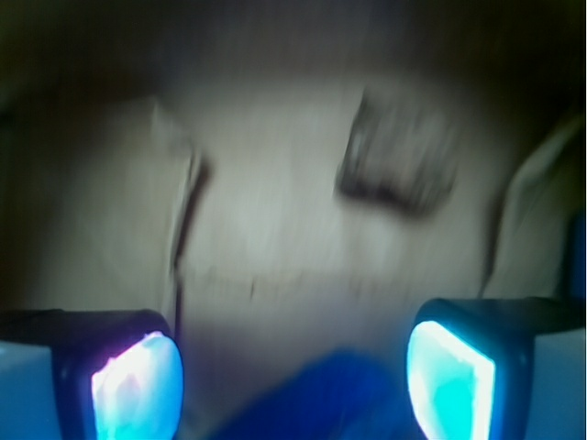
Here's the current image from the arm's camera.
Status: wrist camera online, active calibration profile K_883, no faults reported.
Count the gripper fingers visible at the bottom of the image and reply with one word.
Two
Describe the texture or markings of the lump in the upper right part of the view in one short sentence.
It looks rough and mottled, with uneven grey-brown patches and darker edges.
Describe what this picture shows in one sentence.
A dim, blurry view past two gripper fingers lit in cyan, showing a rough greyish-brown lump on a pale surface with something bright blue at the bottom.
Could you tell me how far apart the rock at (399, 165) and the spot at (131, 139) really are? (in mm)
96 mm
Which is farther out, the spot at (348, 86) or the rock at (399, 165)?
the spot at (348, 86)
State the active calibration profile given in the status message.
K_883
